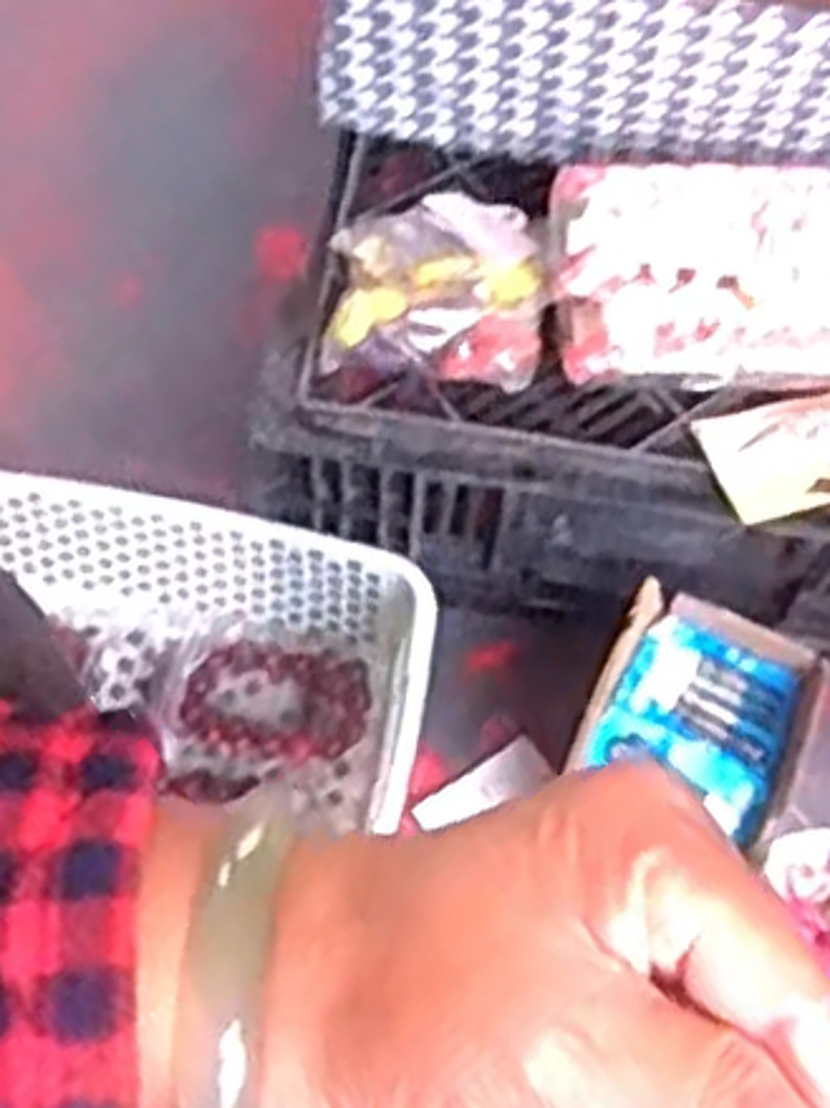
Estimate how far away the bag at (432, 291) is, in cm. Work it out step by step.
Edge pixels: (336, 298), (547, 297)
Real size ≈ 9.7 cm
Size in the image = sqrt((547 - 336)^2 + (298 - 297)^2) = 211 px
Focal length ≈ 1590 px
Depth = focal length * real size / size in the image = 1590 * 9.7 / 211 = 73.1 cm
